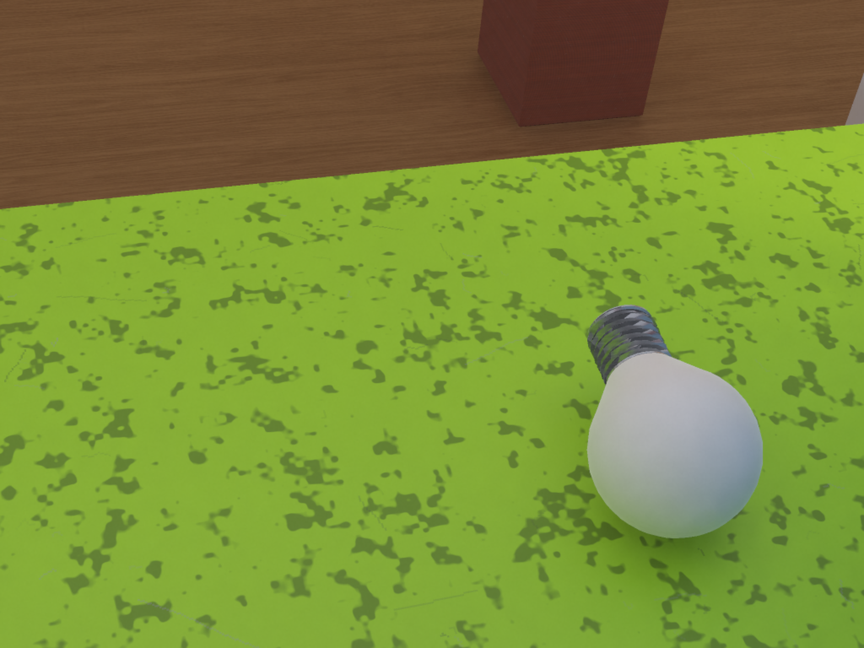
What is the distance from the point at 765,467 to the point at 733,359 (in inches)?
2.16

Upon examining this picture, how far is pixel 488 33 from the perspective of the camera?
2.181 m

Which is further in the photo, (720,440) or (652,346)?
(652,346)

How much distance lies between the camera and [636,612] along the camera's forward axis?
1.329ft

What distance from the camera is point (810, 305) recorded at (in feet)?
1.718

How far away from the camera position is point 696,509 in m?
0.395

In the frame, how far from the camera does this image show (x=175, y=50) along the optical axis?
7.166ft

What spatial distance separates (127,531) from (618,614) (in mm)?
161

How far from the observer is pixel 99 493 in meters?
0.423

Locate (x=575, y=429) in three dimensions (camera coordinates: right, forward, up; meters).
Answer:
(0.053, 0.462, -0.038)

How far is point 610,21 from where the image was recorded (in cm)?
199.6

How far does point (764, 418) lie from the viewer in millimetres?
473

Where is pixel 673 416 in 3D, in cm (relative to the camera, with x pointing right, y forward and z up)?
(7.5, 39.4, -2.9)

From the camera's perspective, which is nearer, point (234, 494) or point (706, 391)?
point (706, 391)

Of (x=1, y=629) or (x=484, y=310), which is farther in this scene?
(x=484, y=310)

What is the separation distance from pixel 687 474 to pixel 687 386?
2.9 centimetres

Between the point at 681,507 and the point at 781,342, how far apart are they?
0.136 metres

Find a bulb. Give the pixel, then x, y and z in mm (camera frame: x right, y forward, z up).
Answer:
(666, 433), at (73, 392, -34)
